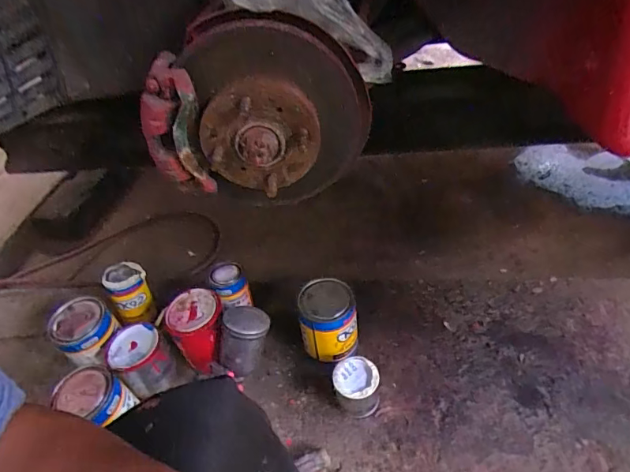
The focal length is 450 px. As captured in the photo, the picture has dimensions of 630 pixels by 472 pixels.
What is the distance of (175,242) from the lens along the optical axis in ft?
4.74

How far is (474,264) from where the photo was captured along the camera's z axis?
129.4 centimetres

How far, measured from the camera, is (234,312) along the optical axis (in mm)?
805

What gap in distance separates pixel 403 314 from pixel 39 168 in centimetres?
99.2

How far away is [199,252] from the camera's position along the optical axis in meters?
1.41

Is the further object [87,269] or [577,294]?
[87,269]

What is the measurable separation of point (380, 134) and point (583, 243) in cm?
76.8

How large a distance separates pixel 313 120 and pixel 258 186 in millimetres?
112

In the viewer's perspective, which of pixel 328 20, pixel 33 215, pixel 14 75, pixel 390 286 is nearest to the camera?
pixel 328 20

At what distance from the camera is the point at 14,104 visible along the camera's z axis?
66.4 cm

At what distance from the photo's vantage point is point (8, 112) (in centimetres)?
66.4

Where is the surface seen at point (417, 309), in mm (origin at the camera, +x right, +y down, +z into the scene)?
(219, 156, 962)

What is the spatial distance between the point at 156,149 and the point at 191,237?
95.7 cm

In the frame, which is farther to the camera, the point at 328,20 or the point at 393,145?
the point at 393,145

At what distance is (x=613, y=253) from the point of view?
1.21m

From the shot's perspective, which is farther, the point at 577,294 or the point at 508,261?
the point at 508,261

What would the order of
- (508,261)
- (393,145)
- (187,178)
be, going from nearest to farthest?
1. (187,178)
2. (393,145)
3. (508,261)

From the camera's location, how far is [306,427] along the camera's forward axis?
0.78 meters

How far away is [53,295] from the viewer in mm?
1144

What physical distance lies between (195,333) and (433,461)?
0.45 metres

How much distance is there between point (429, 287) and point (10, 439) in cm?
85.6

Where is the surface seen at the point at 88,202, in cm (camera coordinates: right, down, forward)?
(-73.8, -10.9, 145.9)

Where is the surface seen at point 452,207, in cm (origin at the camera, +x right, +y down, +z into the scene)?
(42.7, -8.7, 139.3)
